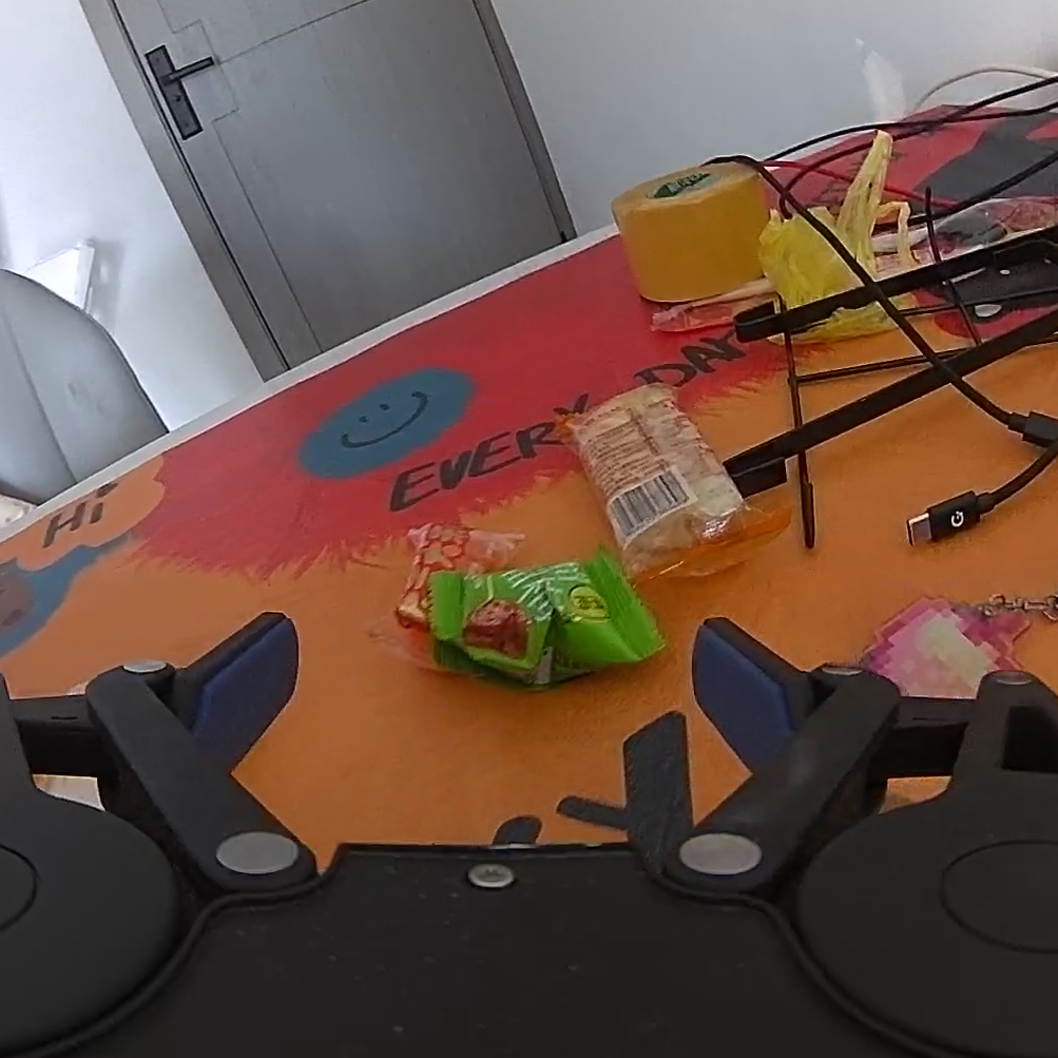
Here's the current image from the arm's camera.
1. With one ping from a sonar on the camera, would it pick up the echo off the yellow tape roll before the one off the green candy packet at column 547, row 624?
no
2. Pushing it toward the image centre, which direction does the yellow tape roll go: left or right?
left
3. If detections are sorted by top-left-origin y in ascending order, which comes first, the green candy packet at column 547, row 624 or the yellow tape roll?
the yellow tape roll
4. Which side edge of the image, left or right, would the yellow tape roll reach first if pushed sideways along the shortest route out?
right
